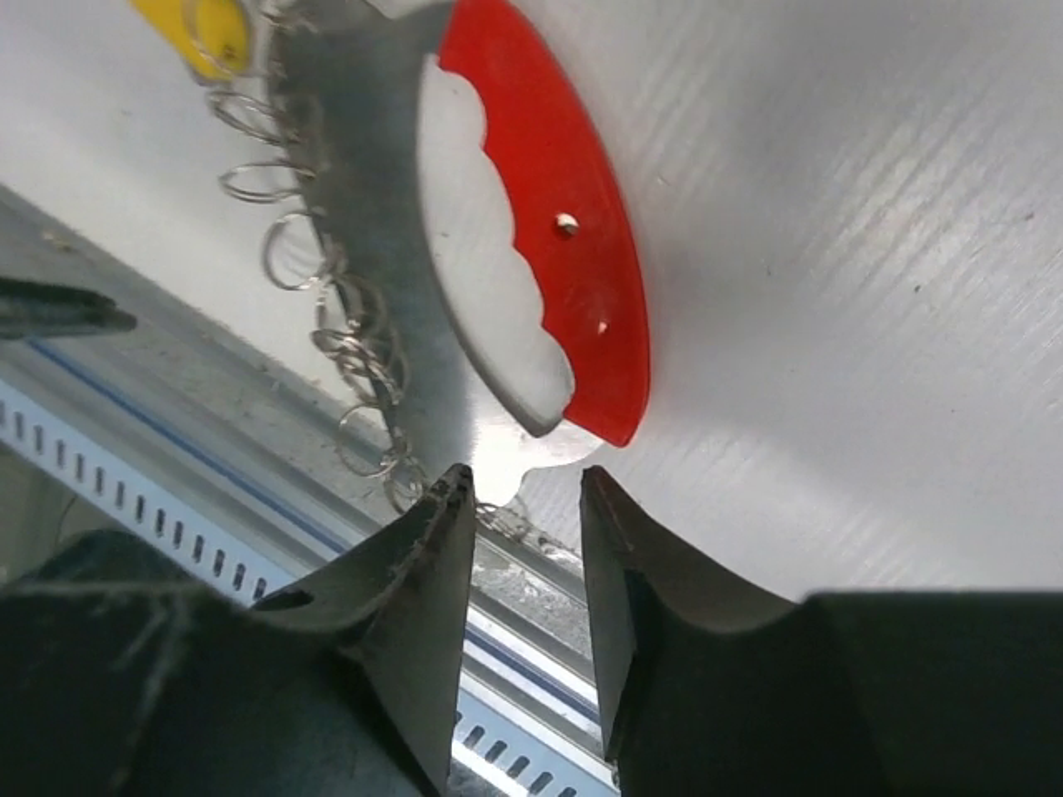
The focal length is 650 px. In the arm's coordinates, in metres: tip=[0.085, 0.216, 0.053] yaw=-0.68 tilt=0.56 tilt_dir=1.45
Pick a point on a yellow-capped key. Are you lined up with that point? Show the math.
Yellow-capped key: at (196, 25)
Going straight down, the gripper lands at: (573, 410)
Gap right in the picture ~ -0.108 m
Gap up in the picture ~ 0.100 m
Picture right, in the arm's axes = (cos(yaw), sin(yaw)) = (cos(-0.68), sin(-0.68)) = (0.778, -0.629)
Picture up, in the arm's axes = (-sin(yaw), cos(yaw)) = (0.629, 0.778)
Move = gap right * picture right + gap up * picture up = -0.108 * (0.778, -0.629) + 0.100 * (0.629, 0.778) = (-0.021, 0.146) m
New position = tip + move = (0.085, 0.216) + (-0.021, 0.146) = (0.064, 0.362) m
Length of the move = sqrt((-0.021)**2 + 0.146**2) = 0.148 m
Lined up (within 0.02 m)? 0.148 >= 0.02, so no
